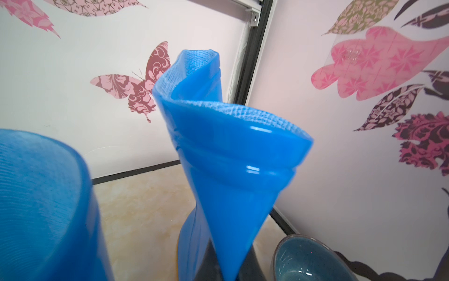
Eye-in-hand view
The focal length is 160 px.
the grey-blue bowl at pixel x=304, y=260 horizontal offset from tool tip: right 142 mm
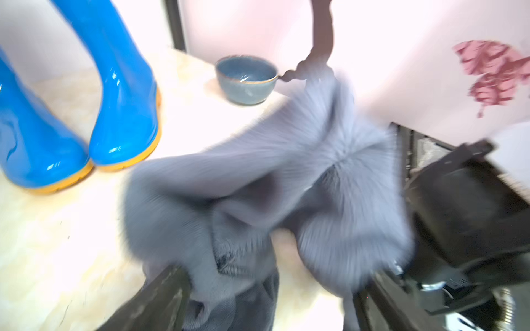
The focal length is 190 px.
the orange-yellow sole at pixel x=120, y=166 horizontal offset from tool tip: left 213 mm
